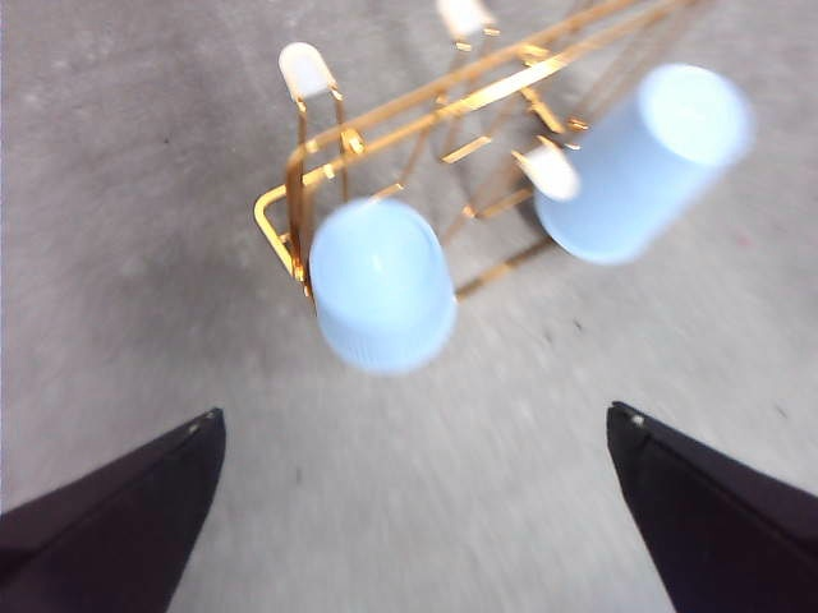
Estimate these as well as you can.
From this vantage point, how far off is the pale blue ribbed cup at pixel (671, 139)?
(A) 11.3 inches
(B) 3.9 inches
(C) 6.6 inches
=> A
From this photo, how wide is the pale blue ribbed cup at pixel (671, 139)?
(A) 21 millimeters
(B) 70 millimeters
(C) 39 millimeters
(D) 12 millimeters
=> B
